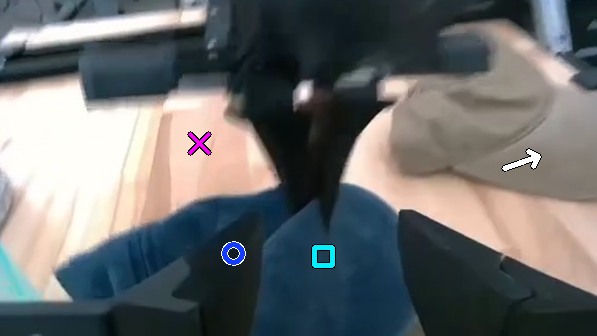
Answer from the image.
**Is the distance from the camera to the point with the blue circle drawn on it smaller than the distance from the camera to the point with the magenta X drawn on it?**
yep

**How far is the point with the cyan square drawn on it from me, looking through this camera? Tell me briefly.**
It's about 0.18 meters away.

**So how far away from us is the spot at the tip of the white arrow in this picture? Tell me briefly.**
Roughly 0.30 meters.

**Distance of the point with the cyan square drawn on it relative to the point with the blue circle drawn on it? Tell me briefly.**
Close to 0.11 meters.

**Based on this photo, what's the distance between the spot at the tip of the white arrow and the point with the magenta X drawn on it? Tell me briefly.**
About 0.30 meters apart.

